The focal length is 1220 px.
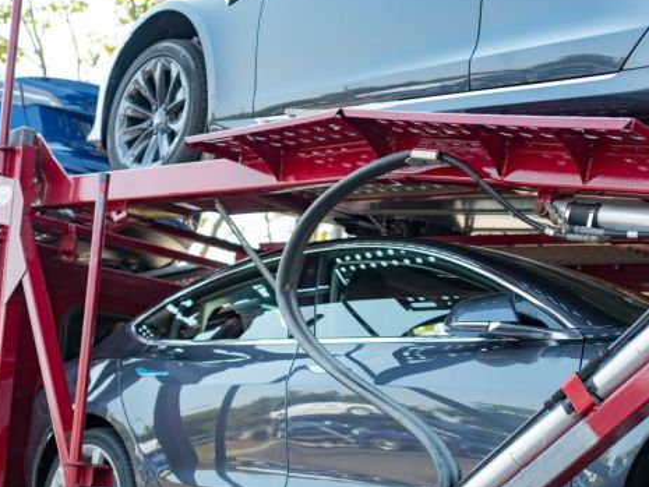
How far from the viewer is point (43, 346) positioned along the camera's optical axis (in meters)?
4.85

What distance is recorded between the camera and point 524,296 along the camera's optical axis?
387cm

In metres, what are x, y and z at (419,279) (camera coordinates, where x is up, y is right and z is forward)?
(-0.12, 0.32, 4.19)

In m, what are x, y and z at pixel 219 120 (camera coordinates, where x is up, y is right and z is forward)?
(0.52, -0.45, 5.22)

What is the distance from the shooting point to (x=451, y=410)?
383cm

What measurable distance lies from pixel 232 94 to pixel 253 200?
0.62 m

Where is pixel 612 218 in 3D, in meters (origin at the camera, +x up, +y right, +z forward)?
(0.07, 0.86, 3.70)

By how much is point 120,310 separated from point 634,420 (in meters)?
3.24

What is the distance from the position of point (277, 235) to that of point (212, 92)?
42.4 inches

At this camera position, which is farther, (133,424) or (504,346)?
(133,424)

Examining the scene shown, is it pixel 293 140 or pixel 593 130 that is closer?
pixel 593 130

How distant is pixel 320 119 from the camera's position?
3.89 meters

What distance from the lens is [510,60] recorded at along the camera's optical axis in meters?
4.12

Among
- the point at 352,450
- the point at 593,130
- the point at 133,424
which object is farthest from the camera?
the point at 133,424

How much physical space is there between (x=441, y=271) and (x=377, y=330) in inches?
11.6

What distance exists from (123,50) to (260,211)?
1.32m

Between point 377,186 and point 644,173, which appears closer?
point 644,173

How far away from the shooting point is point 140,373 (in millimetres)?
4879

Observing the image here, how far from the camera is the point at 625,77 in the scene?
149 inches

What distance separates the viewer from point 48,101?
265 inches

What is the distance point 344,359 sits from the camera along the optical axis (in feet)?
13.6

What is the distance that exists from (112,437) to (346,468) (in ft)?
4.19

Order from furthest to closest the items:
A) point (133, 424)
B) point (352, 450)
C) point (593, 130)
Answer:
point (133, 424), point (352, 450), point (593, 130)
